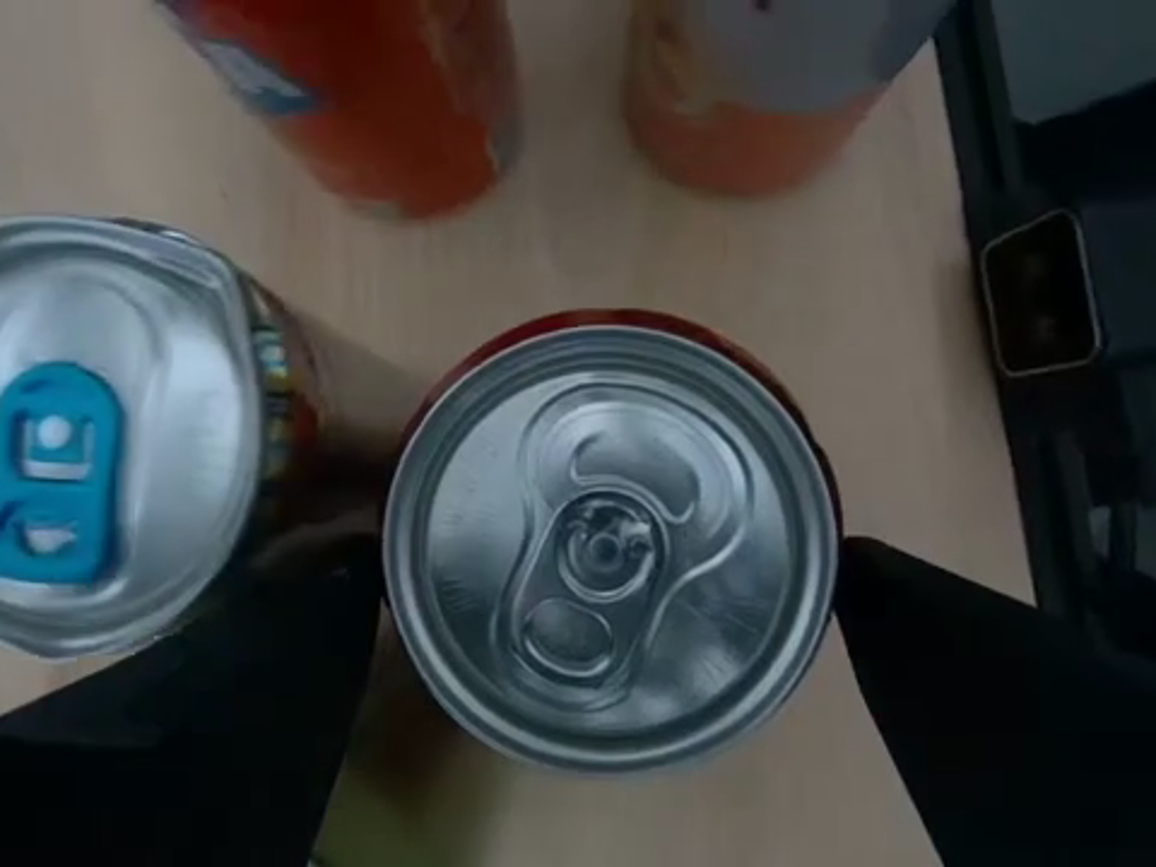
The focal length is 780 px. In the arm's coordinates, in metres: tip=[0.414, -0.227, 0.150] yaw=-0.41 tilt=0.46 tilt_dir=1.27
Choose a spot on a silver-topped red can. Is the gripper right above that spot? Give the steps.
Silver-topped red can: at (610, 545)
Going straight down, the gripper lands at: (617, 576)
Offset right in the picture ≈ -0.001 m
Offset up in the picture ≈ 0.005 m
Picture right, in the arm's axes = (cos(yaw), sin(yaw)) = (cos(-0.41), sin(-0.41)) = (0.917, -0.399)
Picture up, in the arm's axes = (-sin(yaw), cos(yaw)) = (0.399, 0.917)
Move = offset right · picture right + offset up · picture up = -0.001 · (0.917, -0.399) + 0.005 · (0.399, 0.917) = (0.001, 0.005) m
Target = tip + move = (0.414, -0.227) + (0.001, 0.005) = (0.415, -0.222) m
Length of the move = √(0.001² + 0.005²) = 0.005 m
Lined up (within 0.02 m)? 0.005 < 0.02, so yes
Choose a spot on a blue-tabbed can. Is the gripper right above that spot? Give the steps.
Blue-tabbed can: at (54, 437)
Going straight down, the gripper lands at: (617, 576)
Offset right in the picture ≈ -0.063 m
Offset up in the picture ≈ 0.017 m
Picture right, in the arm's axes = (cos(yaw), sin(yaw)) = (cos(-0.41), sin(-0.41)) = (0.917, -0.399)
Picture up, in the arm's axes = (-sin(yaw), cos(yaw)) = (0.399, 0.917)
Move = offset right · picture right + offset up · picture up = -0.063 · (0.917, -0.399) + 0.017 · (0.399, 0.917) = (-0.051, 0.041) m
Target = tip + move = (0.414, -0.227) + (-0.051, 0.041) = (0.363, -0.186) m
Length of the move = √((-0.051)² + 0.041²) = 0.065 m
Lined up (within 0.02 m)? 0.065 ≥ 0.02, so no
